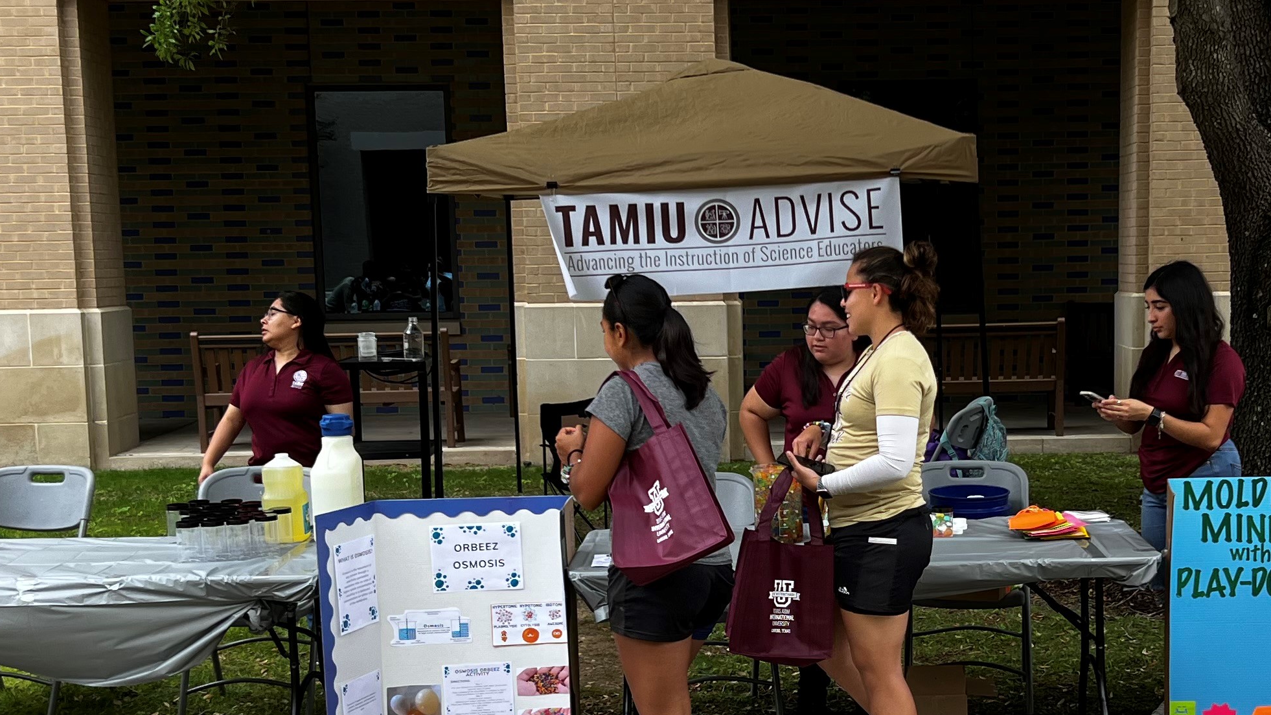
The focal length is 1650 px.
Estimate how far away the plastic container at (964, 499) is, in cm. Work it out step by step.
Edge pixels: (928, 501), (1009, 501)
Real size ≈ 34.0 cm
Size in the image = 1009 - 928 = 81 px
Distance = focal length × real size / size in the image = 1650 × 34.0 / 81 = 692.6 cm
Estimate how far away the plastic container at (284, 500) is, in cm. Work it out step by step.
Edge pixels: (284, 453), (285, 541)
Real size ≈ 34.3 cm
Size in the image = √((285 - 284)² + (541 - 453)²) = 88 px
Distance = focal length × real size / size in the image = 1650 × 34.3 / 88 = 643.1 cm
